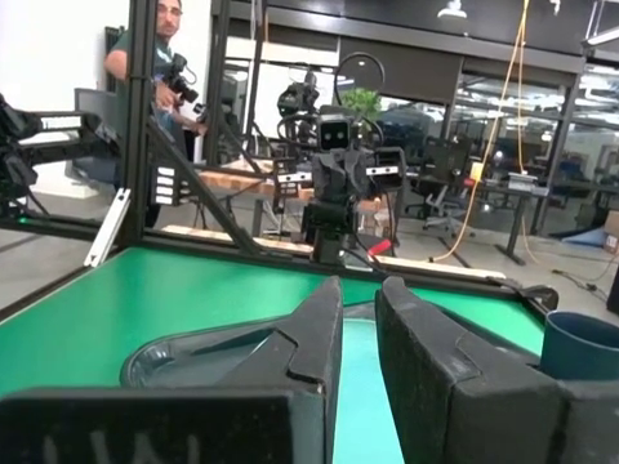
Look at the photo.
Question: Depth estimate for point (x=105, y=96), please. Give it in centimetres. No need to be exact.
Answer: Point (x=105, y=96) sits about 294 centimetres away.

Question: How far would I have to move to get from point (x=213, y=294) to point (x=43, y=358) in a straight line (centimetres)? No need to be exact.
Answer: It's about 23 centimetres.

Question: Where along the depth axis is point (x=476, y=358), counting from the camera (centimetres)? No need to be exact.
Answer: Point (x=476, y=358) sits about 6 centimetres away.

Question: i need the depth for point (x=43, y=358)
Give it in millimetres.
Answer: Its depth is about 412 millimetres.

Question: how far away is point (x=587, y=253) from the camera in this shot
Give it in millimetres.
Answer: Depth: 4367 millimetres.

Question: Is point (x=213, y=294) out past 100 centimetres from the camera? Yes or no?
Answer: no

